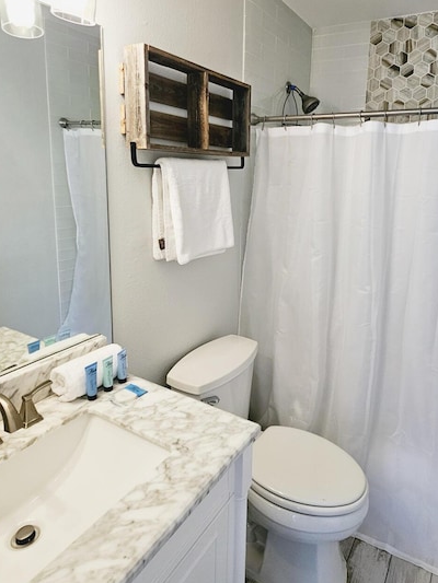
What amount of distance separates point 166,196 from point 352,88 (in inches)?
57.6

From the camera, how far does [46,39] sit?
970 millimetres

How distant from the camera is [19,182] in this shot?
101 cm

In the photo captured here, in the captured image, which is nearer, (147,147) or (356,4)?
(147,147)

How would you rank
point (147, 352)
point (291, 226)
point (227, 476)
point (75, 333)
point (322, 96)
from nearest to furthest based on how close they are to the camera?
point (227, 476), point (75, 333), point (147, 352), point (291, 226), point (322, 96)

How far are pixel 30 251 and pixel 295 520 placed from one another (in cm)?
116

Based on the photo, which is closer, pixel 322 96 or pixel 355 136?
pixel 355 136

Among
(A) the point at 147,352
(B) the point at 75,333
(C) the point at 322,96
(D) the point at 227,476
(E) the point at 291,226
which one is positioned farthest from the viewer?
(C) the point at 322,96

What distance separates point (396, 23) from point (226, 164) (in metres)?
1.33

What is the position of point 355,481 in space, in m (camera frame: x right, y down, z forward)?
(0.48, 0.65, 1.44)

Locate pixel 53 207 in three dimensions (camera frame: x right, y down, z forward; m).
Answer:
(-0.44, -0.24, 1.09)

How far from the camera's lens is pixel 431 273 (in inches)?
57.9

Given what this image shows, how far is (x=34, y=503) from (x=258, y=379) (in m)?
1.25

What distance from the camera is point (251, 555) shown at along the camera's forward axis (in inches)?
67.7

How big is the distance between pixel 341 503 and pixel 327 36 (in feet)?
7.49

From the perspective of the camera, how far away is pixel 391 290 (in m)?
1.60

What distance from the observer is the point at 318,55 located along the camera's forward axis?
2.09 metres

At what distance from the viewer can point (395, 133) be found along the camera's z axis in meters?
1.43

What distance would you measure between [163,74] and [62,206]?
54 cm

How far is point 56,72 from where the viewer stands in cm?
101

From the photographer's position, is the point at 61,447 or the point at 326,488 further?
the point at 326,488

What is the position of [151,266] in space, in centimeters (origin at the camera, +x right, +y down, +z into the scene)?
(-23, -10, 141)

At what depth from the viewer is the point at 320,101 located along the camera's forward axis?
2148mm
